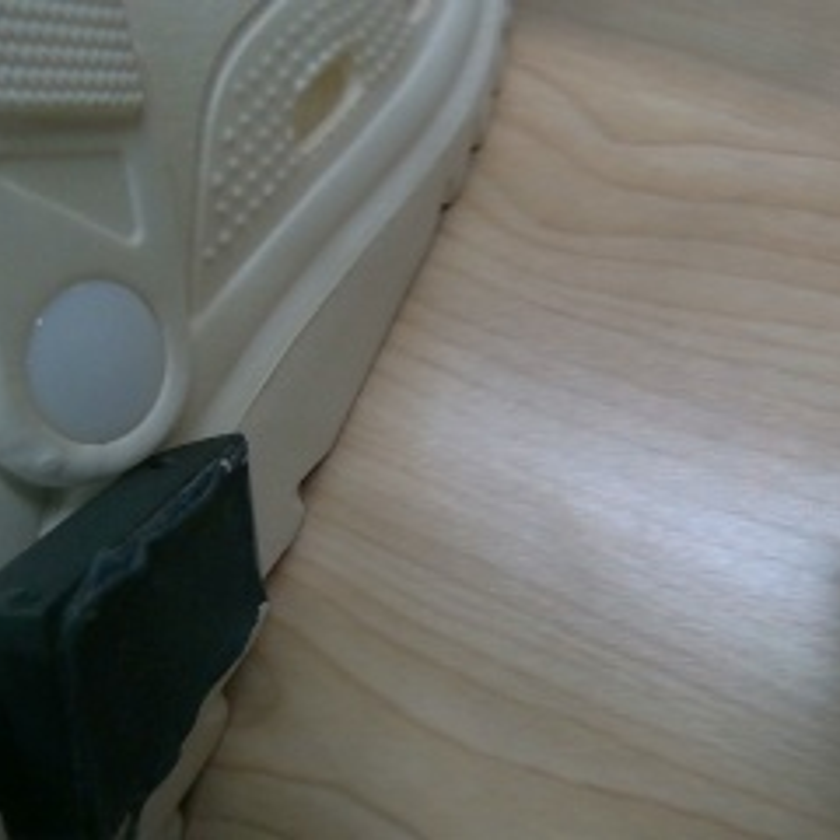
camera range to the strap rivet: 67 mm
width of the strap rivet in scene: 13 mm
